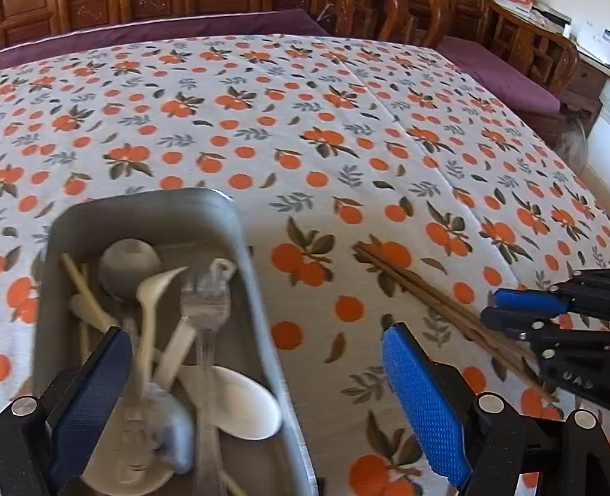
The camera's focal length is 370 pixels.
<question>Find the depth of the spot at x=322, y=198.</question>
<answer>12.9 inches.</answer>
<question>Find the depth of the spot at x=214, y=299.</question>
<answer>8.4 inches.</answer>
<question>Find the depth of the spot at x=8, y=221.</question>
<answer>9.9 inches.</answer>
